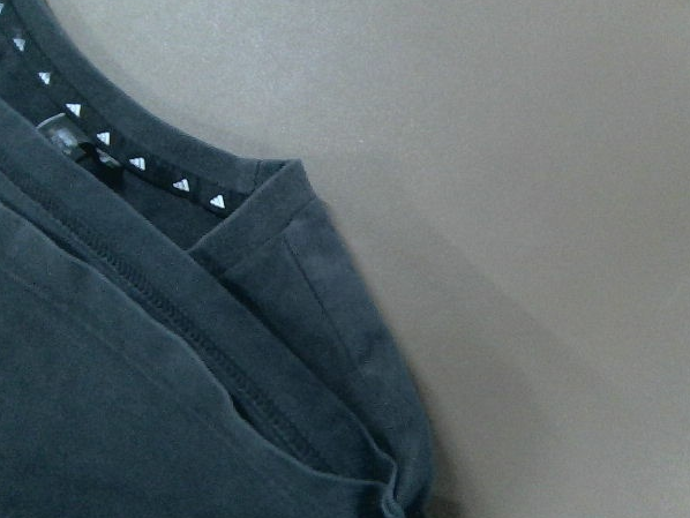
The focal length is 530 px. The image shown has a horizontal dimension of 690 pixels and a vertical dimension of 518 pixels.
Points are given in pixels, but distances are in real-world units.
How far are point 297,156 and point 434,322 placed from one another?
0.274 ft

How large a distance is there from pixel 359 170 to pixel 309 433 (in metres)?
0.099

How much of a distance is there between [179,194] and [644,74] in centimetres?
18.4

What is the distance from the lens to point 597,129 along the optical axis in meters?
0.200

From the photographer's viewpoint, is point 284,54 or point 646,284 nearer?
point 646,284

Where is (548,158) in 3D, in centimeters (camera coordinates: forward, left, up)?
(20.1, -7.7, 3.8)

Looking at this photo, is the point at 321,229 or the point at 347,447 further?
the point at 321,229

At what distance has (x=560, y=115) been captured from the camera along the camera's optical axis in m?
0.202

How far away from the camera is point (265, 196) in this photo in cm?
20.4

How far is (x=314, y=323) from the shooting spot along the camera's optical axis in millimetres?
196

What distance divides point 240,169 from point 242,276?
0.042m

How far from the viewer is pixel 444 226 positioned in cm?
20.2

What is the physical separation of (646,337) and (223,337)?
153 millimetres

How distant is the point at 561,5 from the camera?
0.678ft

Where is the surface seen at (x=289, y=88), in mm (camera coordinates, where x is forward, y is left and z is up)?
(213, 22, 69)

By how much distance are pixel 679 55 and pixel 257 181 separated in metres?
0.167

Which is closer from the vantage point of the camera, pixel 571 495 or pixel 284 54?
pixel 571 495

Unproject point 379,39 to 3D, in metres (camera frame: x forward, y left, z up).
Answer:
(0.212, -0.014, 0.088)

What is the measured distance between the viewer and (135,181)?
8.39 inches

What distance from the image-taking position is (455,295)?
0.199m

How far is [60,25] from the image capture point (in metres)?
0.226
